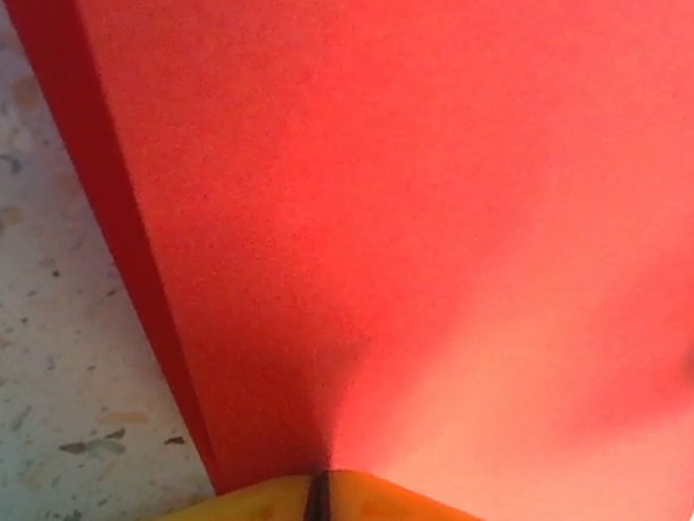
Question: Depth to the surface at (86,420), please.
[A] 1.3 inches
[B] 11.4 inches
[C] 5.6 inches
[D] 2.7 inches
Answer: D

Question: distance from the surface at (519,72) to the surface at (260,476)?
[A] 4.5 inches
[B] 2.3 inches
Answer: B

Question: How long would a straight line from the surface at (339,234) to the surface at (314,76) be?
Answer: 0.7 inches

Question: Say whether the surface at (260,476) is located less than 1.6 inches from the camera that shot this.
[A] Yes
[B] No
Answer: B

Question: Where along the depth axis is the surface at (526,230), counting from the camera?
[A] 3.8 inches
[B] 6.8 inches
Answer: A

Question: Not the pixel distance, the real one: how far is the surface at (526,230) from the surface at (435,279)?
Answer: 0.7 inches

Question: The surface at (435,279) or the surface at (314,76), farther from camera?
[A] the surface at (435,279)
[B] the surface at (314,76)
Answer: A

